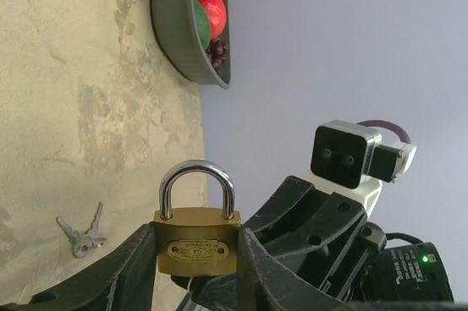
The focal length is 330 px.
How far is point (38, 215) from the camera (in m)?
0.227
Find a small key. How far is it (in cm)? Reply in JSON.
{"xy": [85, 241], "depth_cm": 27.2}
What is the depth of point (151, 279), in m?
0.100
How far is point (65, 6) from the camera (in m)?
0.265
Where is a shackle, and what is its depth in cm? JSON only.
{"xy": [189, 166], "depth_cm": 13.2}
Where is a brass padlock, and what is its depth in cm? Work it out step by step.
Pixel: (196, 237)
Endpoints: (154, 218), (239, 218)
Apparent span = 239 - 154 = 85 px
Real span ≈ 3.6 cm
Depth = focal length * real span / apparent span = 330 * 3.6 / 85 = 14.0 cm
